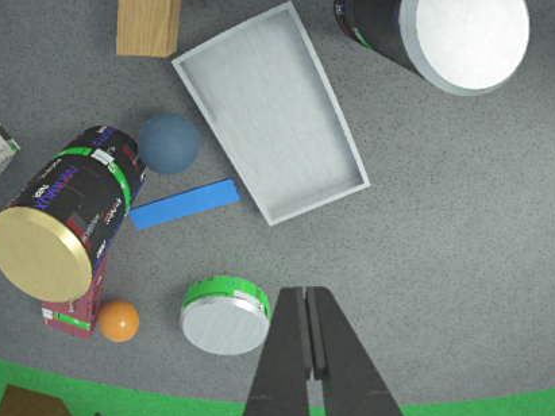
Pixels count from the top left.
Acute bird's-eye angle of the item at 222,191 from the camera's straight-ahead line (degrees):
76
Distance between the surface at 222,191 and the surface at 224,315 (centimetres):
11
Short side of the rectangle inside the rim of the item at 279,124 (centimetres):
8
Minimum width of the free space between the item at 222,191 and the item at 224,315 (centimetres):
7
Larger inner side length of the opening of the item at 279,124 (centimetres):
13
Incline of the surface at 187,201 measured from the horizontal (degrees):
1
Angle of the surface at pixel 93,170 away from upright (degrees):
0
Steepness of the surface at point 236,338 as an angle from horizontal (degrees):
0
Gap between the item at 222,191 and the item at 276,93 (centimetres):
1
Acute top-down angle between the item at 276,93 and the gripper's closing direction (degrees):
63
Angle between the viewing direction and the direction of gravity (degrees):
32
